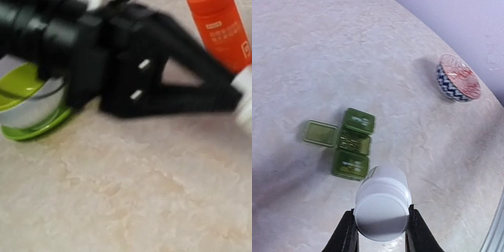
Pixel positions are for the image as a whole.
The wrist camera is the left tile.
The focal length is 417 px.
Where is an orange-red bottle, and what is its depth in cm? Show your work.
Position in the image: (219, 25)
Edges: (201, 35), (241, 20)
Apparent size = √((241 − 201)² + (35 − 20)²) = 43 px
Actual size ≈ 5.1 cm
Distance = focal length × actual size / apparent size = 417 × 5.1 / 43 = 49.5 cm
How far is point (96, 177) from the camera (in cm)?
46.8
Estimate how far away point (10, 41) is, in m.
0.276
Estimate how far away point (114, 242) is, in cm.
38.4
